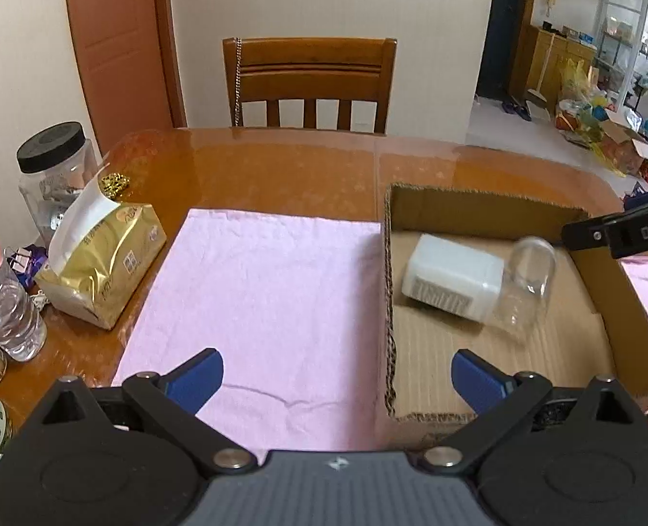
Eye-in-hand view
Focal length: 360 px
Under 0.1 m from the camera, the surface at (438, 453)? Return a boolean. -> True
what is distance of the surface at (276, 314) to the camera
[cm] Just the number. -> 32.8
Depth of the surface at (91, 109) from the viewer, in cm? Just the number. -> 120.0
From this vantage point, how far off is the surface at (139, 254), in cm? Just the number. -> 34.1
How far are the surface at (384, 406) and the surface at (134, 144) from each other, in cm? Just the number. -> 63.0
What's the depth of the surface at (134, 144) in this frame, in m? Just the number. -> 0.583
